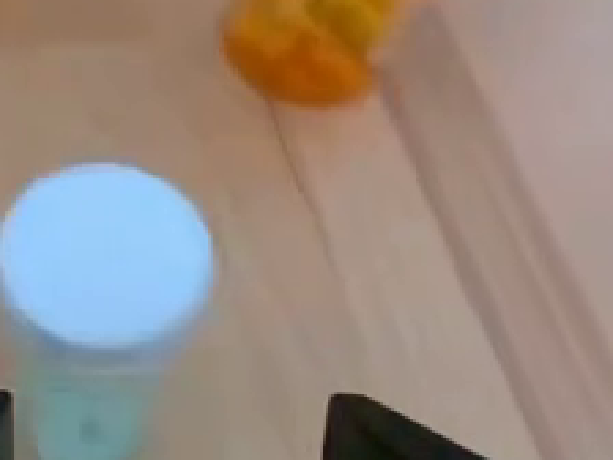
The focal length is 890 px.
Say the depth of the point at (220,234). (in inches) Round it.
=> 7 inches.
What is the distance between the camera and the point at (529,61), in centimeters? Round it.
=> 23 centimeters.
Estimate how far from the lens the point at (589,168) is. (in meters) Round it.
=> 0.22 meters.
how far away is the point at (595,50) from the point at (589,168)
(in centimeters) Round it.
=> 4 centimeters.
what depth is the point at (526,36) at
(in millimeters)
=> 239 millimeters.
